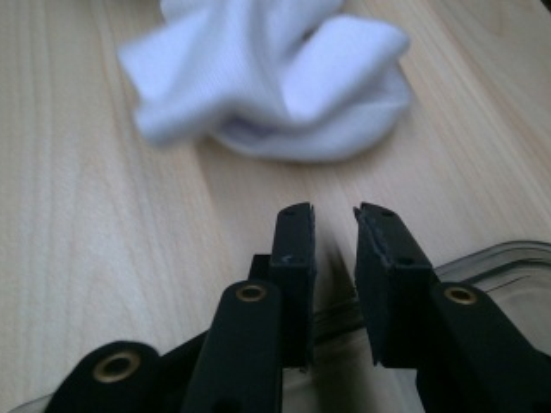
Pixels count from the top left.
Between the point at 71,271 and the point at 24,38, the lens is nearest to the point at 71,271.
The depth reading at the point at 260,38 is 100 millimeters.
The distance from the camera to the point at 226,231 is 117 millimeters.
